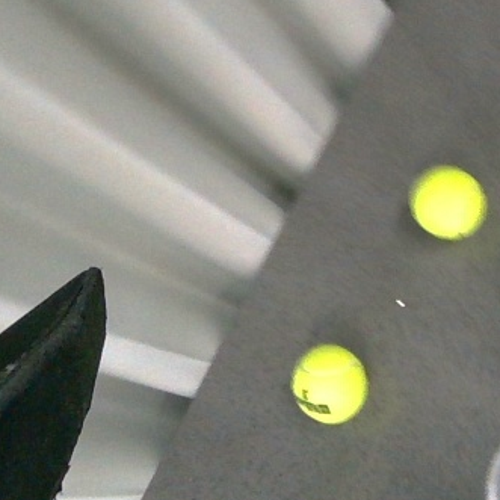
breadth of the ball @ x=330, y=382: 6.8 cm
the ball @ x=330, y=382 camera depth: 53.2 cm
